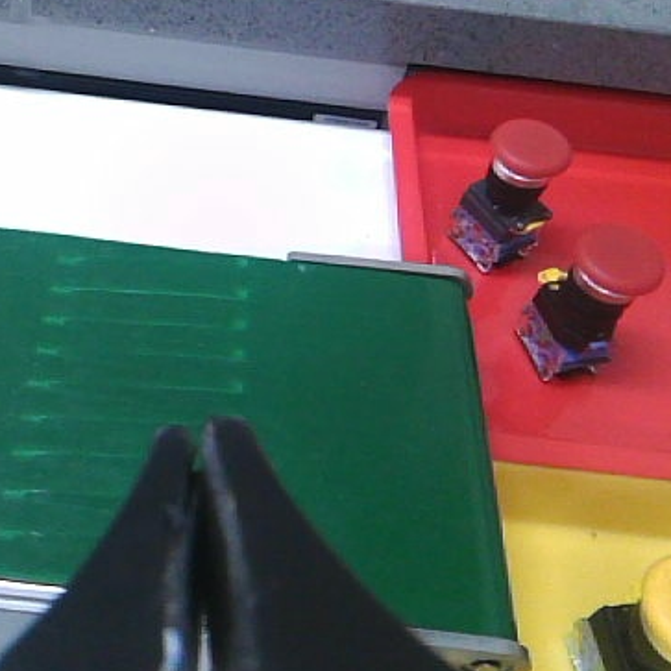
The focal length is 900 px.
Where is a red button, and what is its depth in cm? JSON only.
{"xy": [533, 148], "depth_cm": 43.1}
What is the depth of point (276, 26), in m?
0.500
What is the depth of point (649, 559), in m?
0.380
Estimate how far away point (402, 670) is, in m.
0.064
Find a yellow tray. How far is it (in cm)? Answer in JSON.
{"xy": [586, 531], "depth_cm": 38.5}
